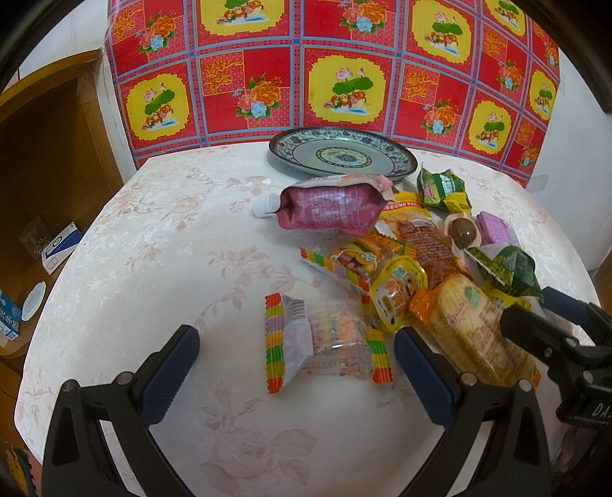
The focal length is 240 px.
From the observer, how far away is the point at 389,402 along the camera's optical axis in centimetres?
9.0

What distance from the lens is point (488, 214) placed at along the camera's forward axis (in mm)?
172

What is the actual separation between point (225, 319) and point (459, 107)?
0.453 metres

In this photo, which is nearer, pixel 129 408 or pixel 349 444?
pixel 129 408

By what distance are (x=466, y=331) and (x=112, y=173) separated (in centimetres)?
52.7

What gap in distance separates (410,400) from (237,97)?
15.09 inches

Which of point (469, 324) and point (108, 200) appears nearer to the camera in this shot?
point (469, 324)

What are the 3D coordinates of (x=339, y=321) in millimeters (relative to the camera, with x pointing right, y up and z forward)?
(19, -27, 99)

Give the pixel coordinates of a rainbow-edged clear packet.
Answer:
(325, 340)

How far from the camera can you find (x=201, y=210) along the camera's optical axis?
0.189 m

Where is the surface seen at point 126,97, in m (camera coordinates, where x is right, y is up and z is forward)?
(-0.275, 0.265, 0.232)

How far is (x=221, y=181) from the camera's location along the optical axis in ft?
0.730

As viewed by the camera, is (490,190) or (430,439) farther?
(490,190)

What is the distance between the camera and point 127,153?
309mm

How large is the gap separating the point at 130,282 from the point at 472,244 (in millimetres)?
260

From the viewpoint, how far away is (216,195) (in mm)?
204

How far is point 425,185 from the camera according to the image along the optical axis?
0.185 meters

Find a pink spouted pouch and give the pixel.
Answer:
(329,208)

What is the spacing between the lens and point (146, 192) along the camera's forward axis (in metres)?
0.218
